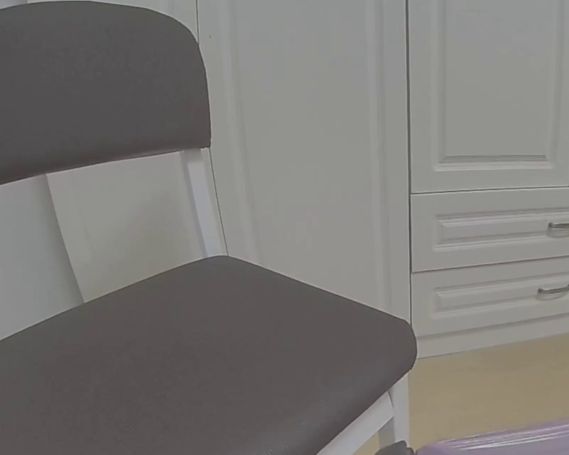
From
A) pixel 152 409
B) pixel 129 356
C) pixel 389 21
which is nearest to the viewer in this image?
pixel 152 409

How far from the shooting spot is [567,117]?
0.644m

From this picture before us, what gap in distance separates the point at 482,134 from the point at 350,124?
27.8cm

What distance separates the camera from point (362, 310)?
1.134ft

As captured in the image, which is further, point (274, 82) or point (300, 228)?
point (300, 228)

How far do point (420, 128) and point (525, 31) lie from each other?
0.313 metres

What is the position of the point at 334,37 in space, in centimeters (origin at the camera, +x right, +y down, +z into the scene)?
(7.7, -36.2, 67.0)

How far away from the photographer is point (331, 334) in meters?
0.315

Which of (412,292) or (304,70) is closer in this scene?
(304,70)

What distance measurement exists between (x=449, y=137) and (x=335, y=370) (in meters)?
0.602

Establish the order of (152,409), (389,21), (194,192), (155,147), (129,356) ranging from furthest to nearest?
(389,21)
(194,192)
(155,147)
(129,356)
(152,409)

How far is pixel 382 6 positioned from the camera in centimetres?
64.0

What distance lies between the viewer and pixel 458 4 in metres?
0.616

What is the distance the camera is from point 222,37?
2.280 ft

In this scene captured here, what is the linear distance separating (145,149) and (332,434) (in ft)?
1.395

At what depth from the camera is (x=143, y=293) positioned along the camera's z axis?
1.513ft

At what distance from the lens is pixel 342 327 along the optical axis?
323 millimetres

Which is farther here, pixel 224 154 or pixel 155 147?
pixel 224 154

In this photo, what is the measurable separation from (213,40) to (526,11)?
2.069ft

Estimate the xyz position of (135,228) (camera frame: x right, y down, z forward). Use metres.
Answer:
(-0.328, -0.002, 0.829)

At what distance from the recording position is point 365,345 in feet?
0.951

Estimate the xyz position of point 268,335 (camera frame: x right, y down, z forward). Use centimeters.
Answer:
(-1.7, 9.5, 33.0)

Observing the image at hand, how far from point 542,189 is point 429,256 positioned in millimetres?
311
